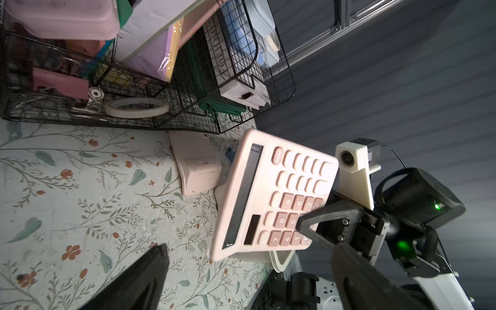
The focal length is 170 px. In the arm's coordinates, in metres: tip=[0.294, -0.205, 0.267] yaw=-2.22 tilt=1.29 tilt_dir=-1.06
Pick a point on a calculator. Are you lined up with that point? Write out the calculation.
Calculator: at (281, 177)
Going straight down, the gripper lands at: (82, 270)
Error right in the picture ≈ 0.056 m
Error up in the picture ≈ 0.068 m
Picture right, in the arm's axes = (cos(yaw), sin(yaw)) = (cos(-2.22), sin(-2.22)) = (-0.605, -0.797)
Picture up, in the arm's axes = (-sin(yaw), cos(yaw)) = (0.797, -0.605)
Move = error right · picture right + error up · picture up = 0.056 · (-0.605, -0.797) + 0.068 · (0.797, -0.605) = (0.020, -0.086) m
Target = tip + move = (0.294, -0.205) + (0.020, -0.086) = (0.314, -0.291) m
Distance to move = √(0.020² + (-0.086)²) = 0.088 m
Lined up (within 0.02 m)? 0.088 ≥ 0.02, so no
